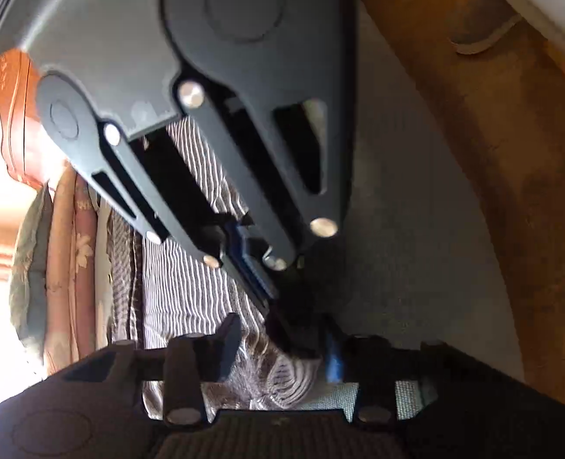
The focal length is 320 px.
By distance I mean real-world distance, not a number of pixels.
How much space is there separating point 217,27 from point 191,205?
66mm

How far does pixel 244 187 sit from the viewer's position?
0.076 metres

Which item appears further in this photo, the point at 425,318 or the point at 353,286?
the point at 353,286

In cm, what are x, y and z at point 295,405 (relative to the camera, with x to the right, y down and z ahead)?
(0.7, 9.1, 15.1)

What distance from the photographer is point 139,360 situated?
0.289ft

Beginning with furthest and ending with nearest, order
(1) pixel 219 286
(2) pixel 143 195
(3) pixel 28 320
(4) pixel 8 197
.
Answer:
(4) pixel 8 197 > (3) pixel 28 320 > (1) pixel 219 286 > (2) pixel 143 195

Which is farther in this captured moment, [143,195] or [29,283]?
[29,283]

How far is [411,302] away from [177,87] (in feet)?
0.371

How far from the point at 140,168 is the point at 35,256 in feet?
3.775

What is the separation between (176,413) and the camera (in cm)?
6.0

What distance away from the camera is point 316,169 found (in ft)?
0.224

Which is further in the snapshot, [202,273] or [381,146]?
[202,273]

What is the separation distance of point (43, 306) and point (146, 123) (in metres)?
1.105

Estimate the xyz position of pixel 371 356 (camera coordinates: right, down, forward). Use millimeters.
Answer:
(27, 38, 89)

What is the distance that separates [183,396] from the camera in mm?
67

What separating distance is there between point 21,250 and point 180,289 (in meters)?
1.027

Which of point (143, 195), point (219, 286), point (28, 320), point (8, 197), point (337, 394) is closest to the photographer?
point (143, 195)

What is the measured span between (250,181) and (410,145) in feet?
0.308

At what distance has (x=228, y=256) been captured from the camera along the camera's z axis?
10.7 centimetres

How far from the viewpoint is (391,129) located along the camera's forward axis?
0.144 metres

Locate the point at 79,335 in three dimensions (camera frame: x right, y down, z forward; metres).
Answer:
(-0.664, 0.338, 0.869)

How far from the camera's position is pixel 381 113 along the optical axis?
0.149 m

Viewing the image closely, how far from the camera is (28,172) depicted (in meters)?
1.418
